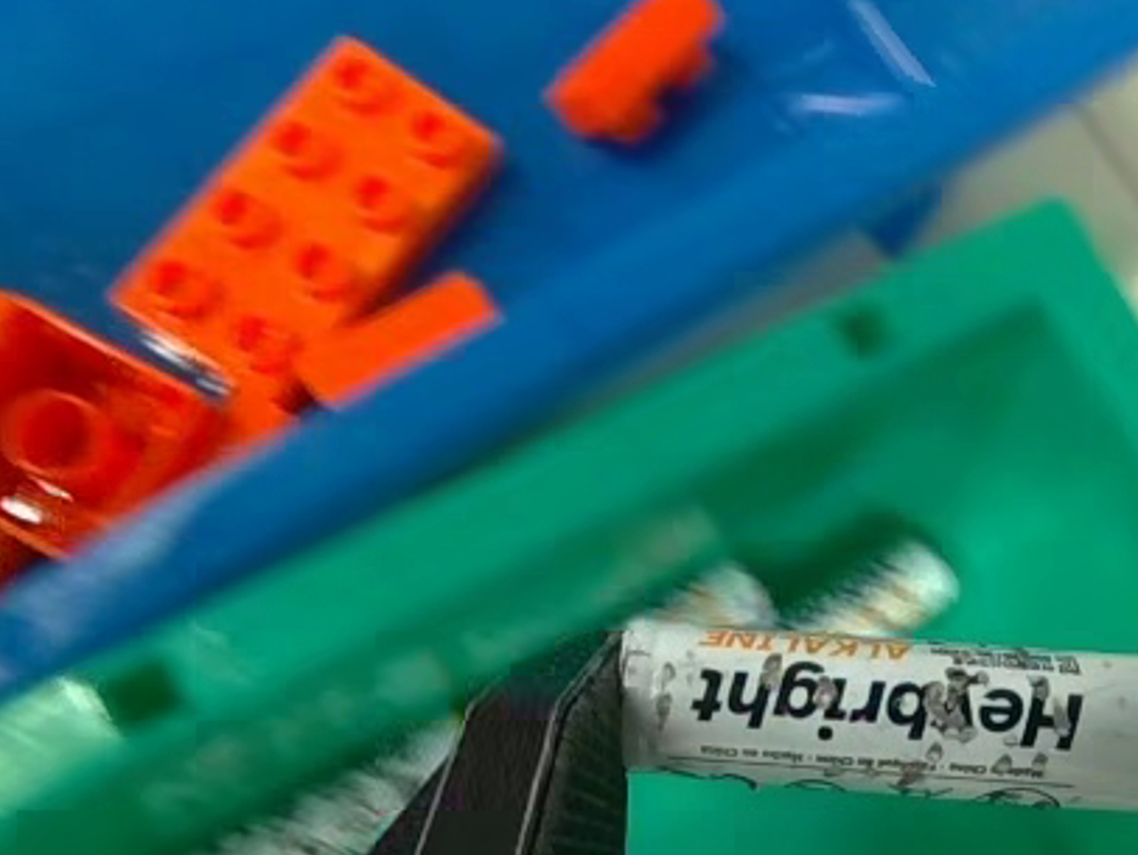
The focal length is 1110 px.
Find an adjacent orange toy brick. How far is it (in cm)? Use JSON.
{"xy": [606, 96], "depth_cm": 20.4}
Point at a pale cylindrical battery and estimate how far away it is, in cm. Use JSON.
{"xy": [755, 705], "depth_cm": 9.5}
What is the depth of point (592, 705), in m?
0.085
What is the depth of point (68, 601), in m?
0.123
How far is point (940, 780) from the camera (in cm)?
9.5
